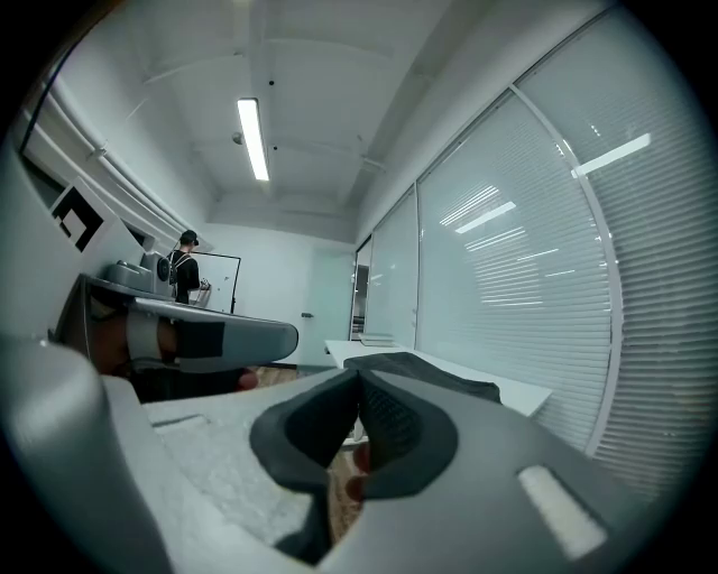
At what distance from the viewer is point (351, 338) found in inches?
122.01

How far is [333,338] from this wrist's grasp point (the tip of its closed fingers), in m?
3.115

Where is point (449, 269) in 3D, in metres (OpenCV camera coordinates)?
(0.560, -0.107, 0.993)

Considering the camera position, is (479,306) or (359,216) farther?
(359,216)

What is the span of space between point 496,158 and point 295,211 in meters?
3.439

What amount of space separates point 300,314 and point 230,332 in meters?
3.079

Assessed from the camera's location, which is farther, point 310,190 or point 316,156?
point 310,190

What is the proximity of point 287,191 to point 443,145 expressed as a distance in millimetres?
3173

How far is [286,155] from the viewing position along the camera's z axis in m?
2.250

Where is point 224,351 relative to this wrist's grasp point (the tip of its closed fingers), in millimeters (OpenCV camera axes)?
(-63, -19, -36)

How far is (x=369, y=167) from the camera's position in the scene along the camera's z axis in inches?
92.91

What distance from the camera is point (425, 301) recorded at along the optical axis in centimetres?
117.4

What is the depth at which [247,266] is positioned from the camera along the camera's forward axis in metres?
2.779

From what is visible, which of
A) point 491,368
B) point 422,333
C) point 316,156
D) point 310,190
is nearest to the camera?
point 491,368

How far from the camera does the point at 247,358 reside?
0.079 metres

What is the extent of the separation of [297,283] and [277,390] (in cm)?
315.5

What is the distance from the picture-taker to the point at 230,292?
204.8 centimetres

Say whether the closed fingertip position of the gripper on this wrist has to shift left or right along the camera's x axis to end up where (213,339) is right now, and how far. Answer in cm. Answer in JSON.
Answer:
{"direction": "left", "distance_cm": 6.6}

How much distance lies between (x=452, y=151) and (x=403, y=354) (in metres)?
1.455

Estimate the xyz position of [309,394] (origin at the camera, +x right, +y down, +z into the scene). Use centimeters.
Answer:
(-2.4, 5.1, 7.0)

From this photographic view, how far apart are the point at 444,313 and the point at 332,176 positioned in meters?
3.028

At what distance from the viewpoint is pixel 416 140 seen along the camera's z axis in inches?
57.30

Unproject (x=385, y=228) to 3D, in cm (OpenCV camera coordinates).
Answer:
(32.0, -76.0, 211.3)

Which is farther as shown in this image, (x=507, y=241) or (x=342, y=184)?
(x=342, y=184)

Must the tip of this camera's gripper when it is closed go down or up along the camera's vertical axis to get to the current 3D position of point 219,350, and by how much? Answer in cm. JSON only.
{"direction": "up", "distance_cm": 2.0}

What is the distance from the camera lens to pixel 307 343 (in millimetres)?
2892

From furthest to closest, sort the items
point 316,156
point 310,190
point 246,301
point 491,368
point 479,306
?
point 310,190
point 246,301
point 316,156
point 479,306
point 491,368
